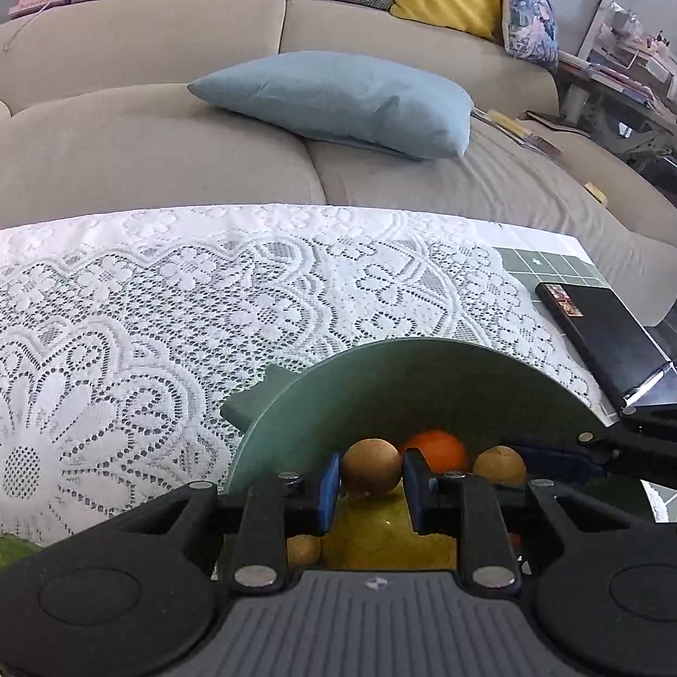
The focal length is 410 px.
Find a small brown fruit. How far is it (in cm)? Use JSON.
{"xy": [370, 467], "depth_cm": 14.5}
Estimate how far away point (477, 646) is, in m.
0.045
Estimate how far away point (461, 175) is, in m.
0.595
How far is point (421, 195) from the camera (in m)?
0.527
